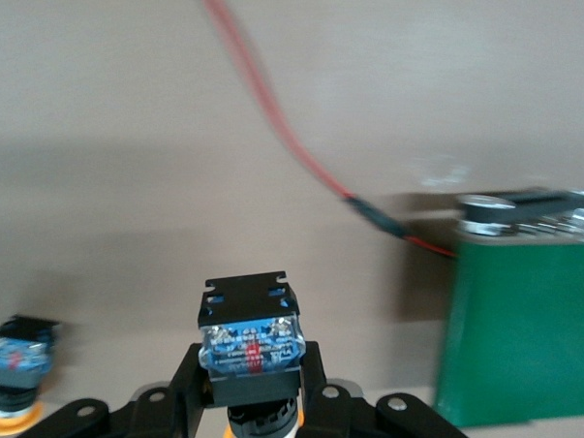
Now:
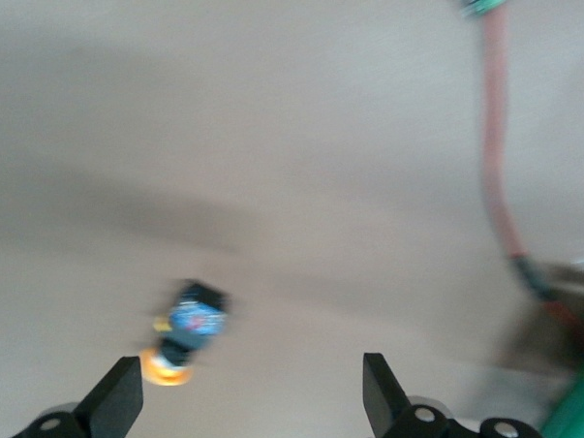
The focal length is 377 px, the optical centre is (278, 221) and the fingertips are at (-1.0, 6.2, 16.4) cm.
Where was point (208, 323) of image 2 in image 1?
[29, 355]
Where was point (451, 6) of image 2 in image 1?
out of view
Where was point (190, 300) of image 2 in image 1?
out of view
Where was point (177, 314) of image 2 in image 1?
out of view
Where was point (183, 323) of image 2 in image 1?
[2, 362]
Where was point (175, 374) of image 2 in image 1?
[18, 420]
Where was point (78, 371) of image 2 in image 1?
out of view
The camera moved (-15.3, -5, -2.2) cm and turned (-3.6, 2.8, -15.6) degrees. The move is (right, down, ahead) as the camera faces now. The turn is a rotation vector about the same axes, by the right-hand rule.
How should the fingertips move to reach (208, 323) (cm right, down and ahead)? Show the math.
Same point in image 1: (29, 355)
Lens distortion: small
Corrected for the turn = (29, 355) rotated by (3.6, -2.8, 15.6) degrees = (-19, 258)
Shift in x = -19 - 208 = -227 px
Pixels from centre = -19 - 278 = -297 px
Depth = (focal length × move right - pixels from centre × move ahead) / shift = (377 × (-15.3) - (-297) × (-2.2)) / (-227) = (-5768.1 - 653.4) / (-227) = -6421.5 / (-227) = 28.3 cm
Right of the camera = (x - centre x) × depth / focal length = (208 - 278) × 28.3 / 377 = -5.3 cm
Down from the camera = (y - centre y) × depth / focal length = (323 - 221) × 28.3 / 377 = 7.7 cm
Offset = (right, down, depth) - fingertips = (-5.3, 7.7, 28.3) - (-1.0, 6.2, 16.4) = (-4.3, 1.5, 11.9) cm
Between the fingers? no
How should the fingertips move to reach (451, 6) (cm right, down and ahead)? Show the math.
Same point in image 1: out of view, so can't triangulate
Estimated depth ≈ 23.6 cm
Right of the camera ≈ 11.0 cm
Down from the camera ≈ -13.6 cm
Offset = (right, down, depth) - fingertips = (11.0, -13.6, 23.6) - (-1.0, 6.2, 16.4) = (12.0, -19.8, 7.2) cm
Between the fingers? no
